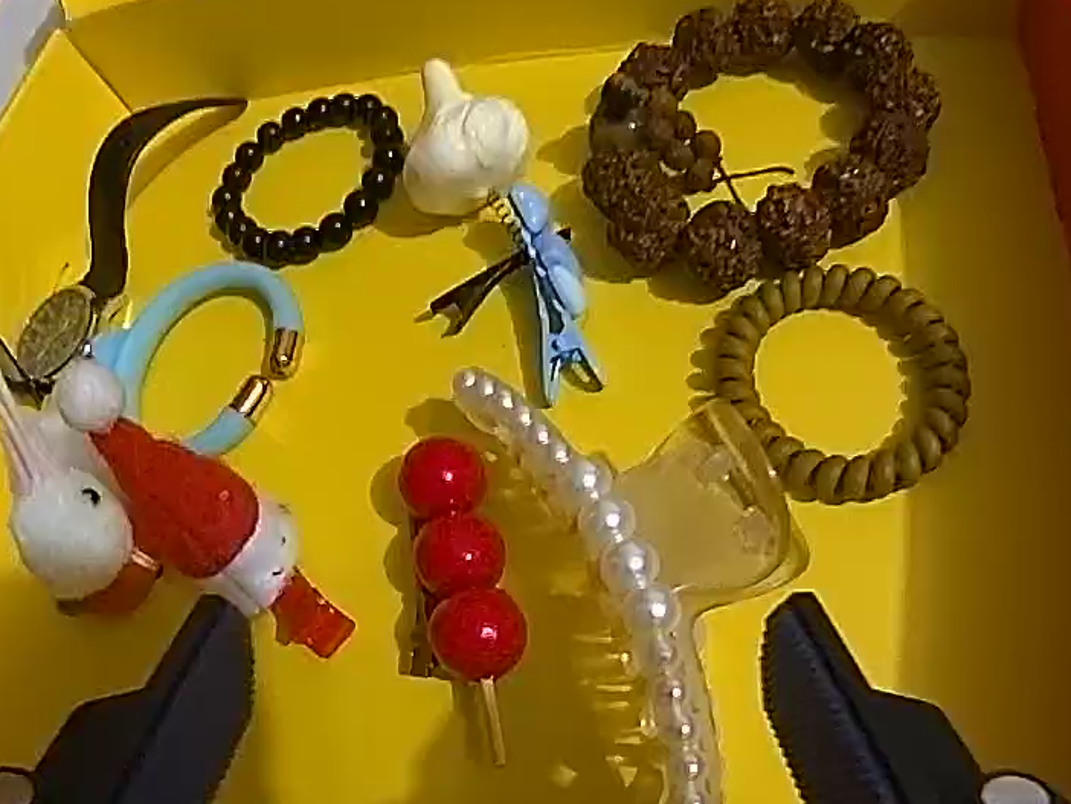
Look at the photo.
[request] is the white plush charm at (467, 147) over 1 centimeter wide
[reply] yes
